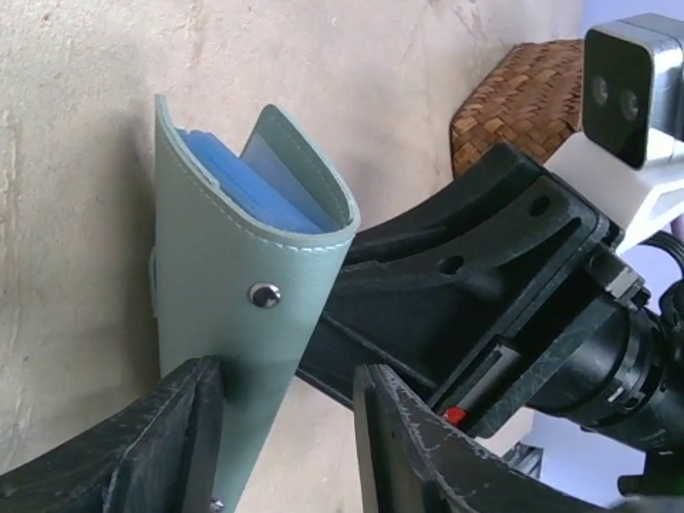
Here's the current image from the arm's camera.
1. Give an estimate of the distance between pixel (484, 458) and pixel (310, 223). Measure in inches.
2.9in.
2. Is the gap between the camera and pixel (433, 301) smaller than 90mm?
No.
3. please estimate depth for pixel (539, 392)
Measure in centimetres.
23.1cm.
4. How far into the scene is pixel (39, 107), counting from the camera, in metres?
0.155m.
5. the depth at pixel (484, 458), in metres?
0.087m.
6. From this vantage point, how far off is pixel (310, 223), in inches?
5.7in.
